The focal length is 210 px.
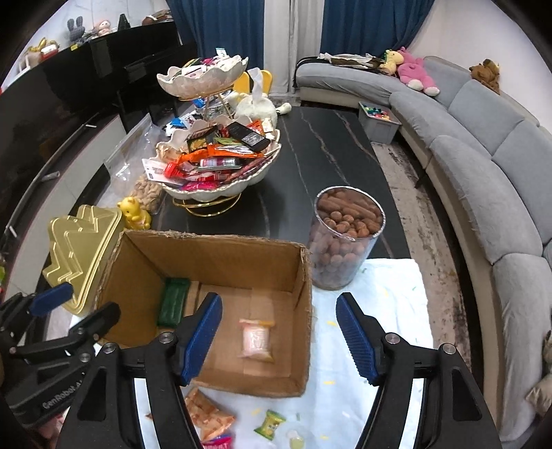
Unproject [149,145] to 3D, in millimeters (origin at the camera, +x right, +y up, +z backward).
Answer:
(-318, 226, -416)

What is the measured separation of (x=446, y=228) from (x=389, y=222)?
0.83 metres

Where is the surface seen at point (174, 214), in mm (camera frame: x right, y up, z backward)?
(-234, 52, -433)

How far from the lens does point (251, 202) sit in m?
0.45

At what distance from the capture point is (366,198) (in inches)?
11.10

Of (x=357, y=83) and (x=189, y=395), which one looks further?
(x=357, y=83)

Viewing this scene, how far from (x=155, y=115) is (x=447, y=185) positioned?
232.1 centimetres

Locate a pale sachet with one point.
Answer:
(255, 337)

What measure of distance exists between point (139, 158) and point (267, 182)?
0.32 metres

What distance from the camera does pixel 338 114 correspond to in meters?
0.73

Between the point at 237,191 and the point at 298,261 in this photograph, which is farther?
the point at 237,191

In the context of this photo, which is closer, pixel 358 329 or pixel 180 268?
pixel 358 329

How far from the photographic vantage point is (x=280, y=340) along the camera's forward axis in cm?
28.7

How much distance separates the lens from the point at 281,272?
0.27 metres

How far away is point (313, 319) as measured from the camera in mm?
314

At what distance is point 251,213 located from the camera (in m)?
0.43

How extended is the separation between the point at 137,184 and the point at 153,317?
355 mm

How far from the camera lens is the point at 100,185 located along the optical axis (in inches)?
40.78
